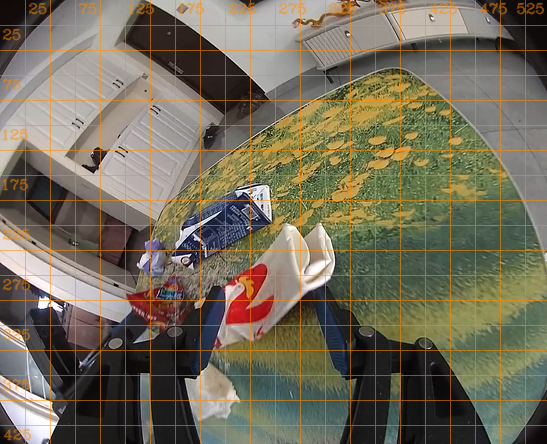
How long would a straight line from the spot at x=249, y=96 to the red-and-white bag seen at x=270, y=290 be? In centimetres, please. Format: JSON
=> {"estimate_cm": 217.8}
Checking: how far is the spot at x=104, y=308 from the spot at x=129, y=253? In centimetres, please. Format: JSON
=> {"estimate_cm": 184.4}
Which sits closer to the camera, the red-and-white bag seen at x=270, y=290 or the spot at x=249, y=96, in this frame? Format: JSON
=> {"estimate": "red-and-white bag seen at x=270, y=290"}
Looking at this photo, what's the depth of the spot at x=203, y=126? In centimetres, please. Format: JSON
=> {"estimate_cm": 237.4}
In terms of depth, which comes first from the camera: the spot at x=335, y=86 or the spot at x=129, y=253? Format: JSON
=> {"estimate": "spot at x=335, y=86"}
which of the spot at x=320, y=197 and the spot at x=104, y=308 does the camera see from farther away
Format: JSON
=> {"estimate": "spot at x=104, y=308"}
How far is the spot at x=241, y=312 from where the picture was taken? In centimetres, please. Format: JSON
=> {"estimate_cm": 14.3}
